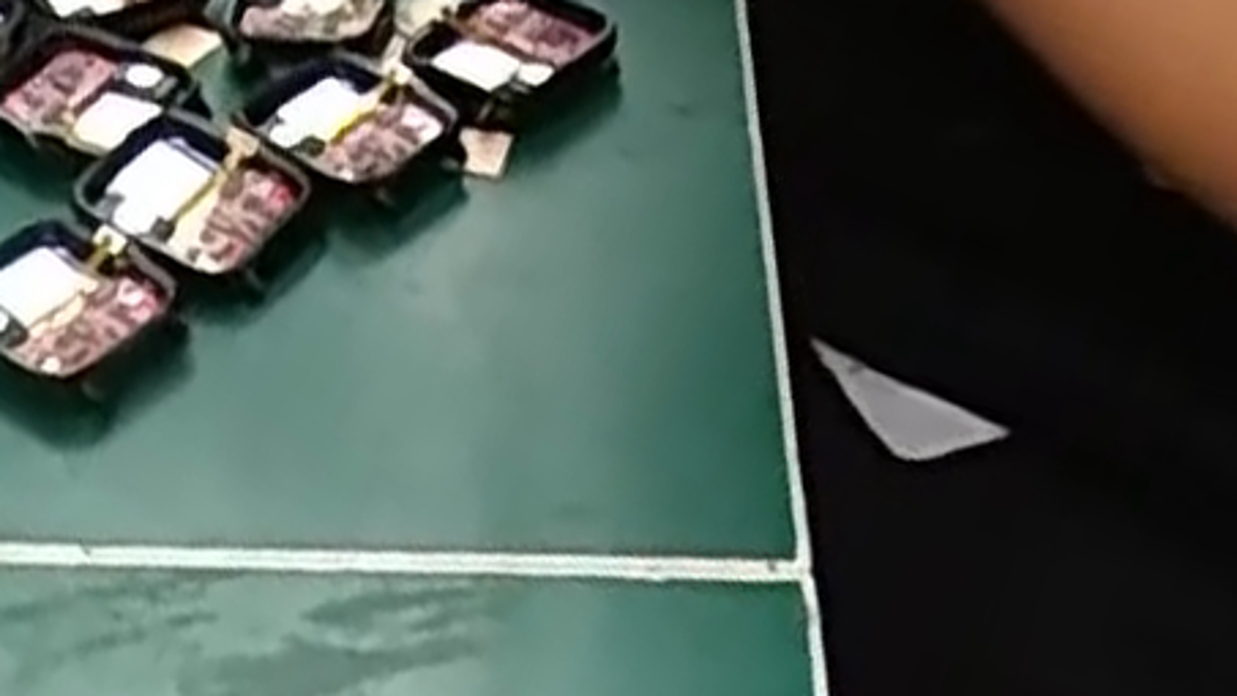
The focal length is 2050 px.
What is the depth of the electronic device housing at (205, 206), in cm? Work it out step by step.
Endpoints: (114, 149), (282, 237)
Physical size ≈ 4.0 cm
Size in the image = √((282 − 114)² + (237 − 149)²) = 190 px
Distance = focal length × physical size / size in the image = 2050 × 4.0 / 190 = 43.2 cm
